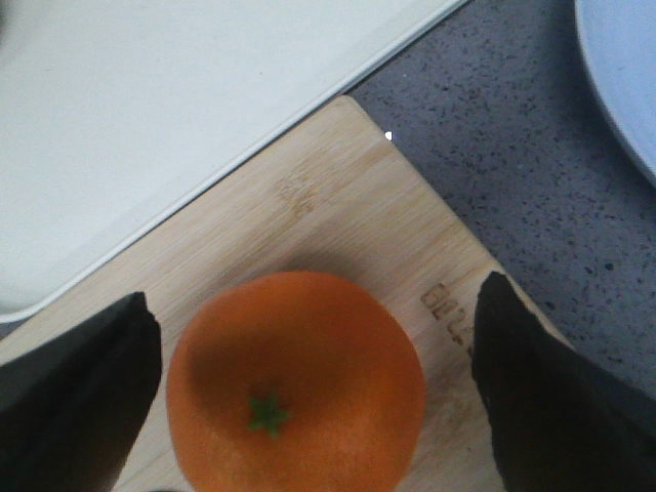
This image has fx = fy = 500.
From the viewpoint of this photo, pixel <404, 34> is 22.0 cm away.
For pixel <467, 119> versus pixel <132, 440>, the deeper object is pixel <467, 119>.
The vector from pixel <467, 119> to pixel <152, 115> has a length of 14.3 cm.
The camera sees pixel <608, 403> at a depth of 7.1 cm.
